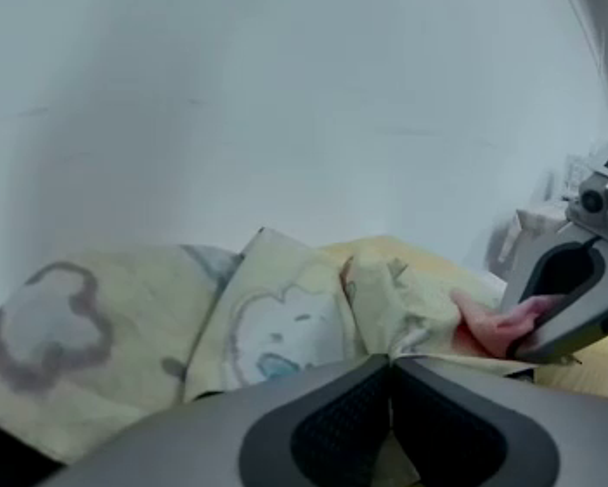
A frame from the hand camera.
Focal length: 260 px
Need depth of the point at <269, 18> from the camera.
0.349 m.

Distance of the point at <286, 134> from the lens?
0.430 m.

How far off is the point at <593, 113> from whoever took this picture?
1.195 m.

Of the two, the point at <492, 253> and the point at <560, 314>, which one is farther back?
The point at <492, 253>.

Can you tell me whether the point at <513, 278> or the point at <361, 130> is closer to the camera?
The point at <513, 278>.

